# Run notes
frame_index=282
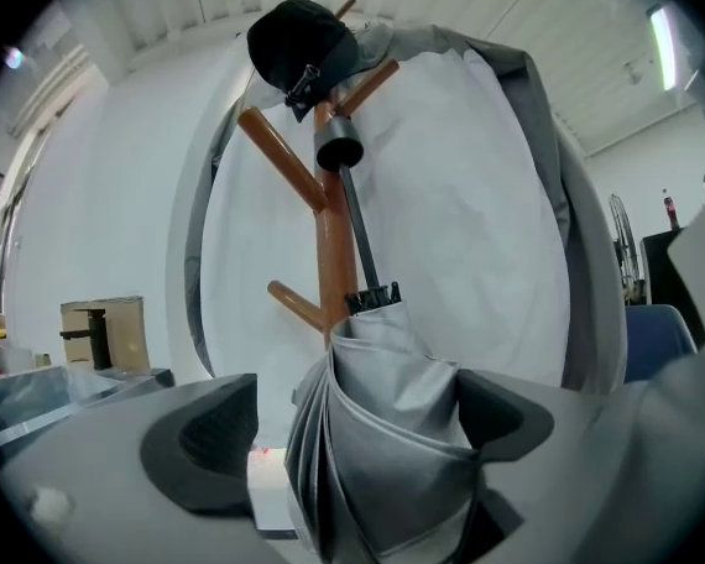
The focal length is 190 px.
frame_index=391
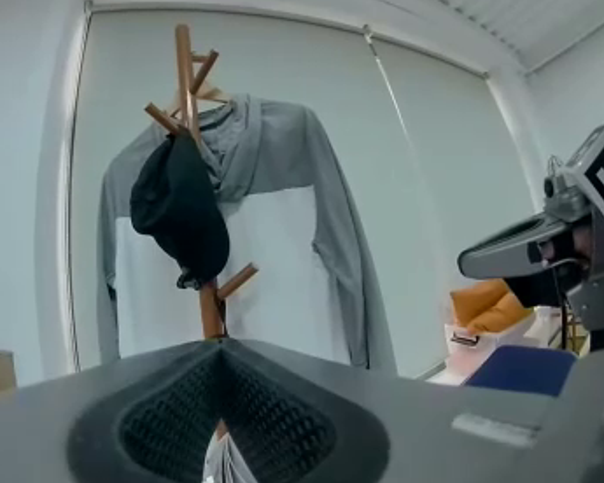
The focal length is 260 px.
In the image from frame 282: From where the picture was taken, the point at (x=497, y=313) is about 5.0 inches away.
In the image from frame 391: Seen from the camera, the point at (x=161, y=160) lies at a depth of 13.6 inches.
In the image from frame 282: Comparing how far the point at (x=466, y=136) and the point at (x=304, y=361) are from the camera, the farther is the point at (x=304, y=361).
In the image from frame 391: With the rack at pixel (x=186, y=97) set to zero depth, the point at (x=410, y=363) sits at 36.1 inches.
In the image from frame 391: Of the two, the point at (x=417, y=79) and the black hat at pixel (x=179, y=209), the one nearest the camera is the black hat at pixel (x=179, y=209).
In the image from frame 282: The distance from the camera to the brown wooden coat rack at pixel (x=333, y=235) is 5.9 inches.
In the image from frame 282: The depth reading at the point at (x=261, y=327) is 8.2 inches.
